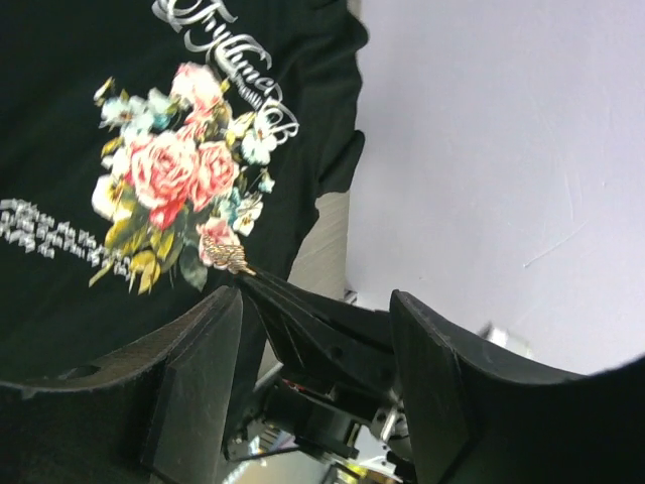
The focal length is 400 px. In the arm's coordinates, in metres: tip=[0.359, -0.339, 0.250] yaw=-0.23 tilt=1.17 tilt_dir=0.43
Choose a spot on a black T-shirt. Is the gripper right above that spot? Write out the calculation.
Black T-shirt: pixel (166, 123)
Going straight down, the gripper lands at: (8, 228)
Gap right in the image ≈ 0.129 m
Gap up in the image ≈ 0.065 m
Image right, in the arm's axes = (cos(yaw), sin(yaw)) = (cos(-0.23), sin(-0.23)) = (0.974, -0.228)
Image up, in the arm's axes = (-sin(yaw), cos(yaw)) = (0.228, 0.974)
Move = gap right · image right + gap up · image up = 0.129 · (0.974, -0.228) + 0.065 · (0.228, 0.974) = (0.140, 0.034) m
New position = tip + move = (0.359, -0.339) + (0.140, 0.034) = (0.499, -0.305) m
Length of the move = √(0.140² + 0.034²) = 0.144 m
Lined up (within 0.02 m)? 0.144 ≥ 0.02, so no
